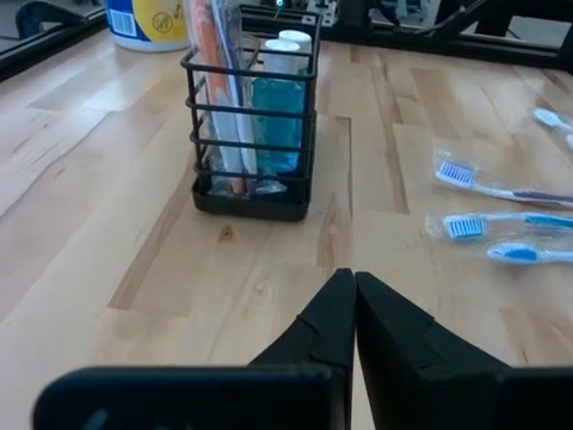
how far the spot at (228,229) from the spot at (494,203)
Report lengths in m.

0.21

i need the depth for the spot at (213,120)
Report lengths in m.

0.24

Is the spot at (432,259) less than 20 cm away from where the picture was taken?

No

